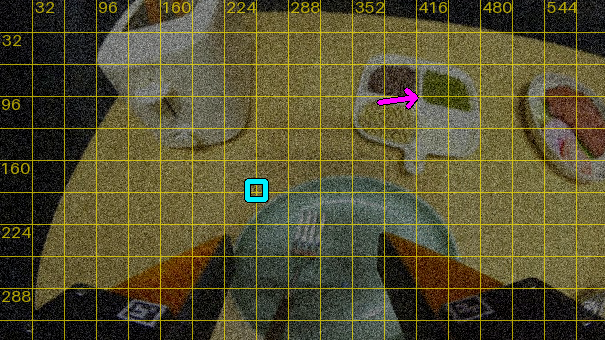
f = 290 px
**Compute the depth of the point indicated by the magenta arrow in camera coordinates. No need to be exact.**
Close to 14 inches.

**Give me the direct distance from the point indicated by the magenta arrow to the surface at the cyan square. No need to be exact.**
9 inches or so.

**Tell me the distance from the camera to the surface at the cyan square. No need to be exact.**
Around 12 inches.

